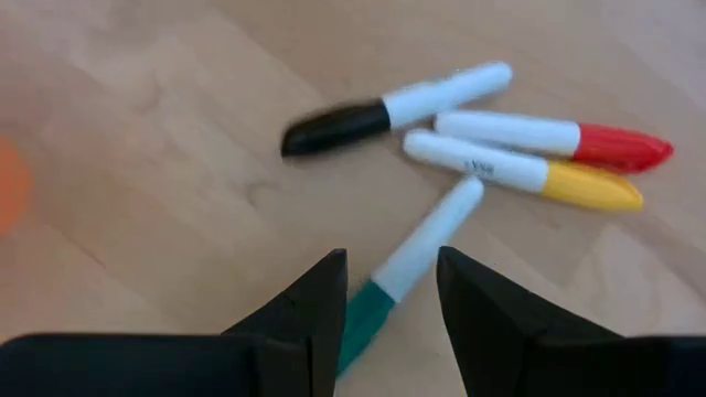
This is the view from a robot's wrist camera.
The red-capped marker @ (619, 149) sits 0.128 metres from the camera.
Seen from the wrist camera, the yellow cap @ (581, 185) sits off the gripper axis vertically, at 0.017 metres up.
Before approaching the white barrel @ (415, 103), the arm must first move 0.010 metres to the right and 0.044 metres up.
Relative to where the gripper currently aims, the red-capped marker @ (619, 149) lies 0.085 metres to the right and 0.028 metres up.
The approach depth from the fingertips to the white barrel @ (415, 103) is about 0.033 metres.
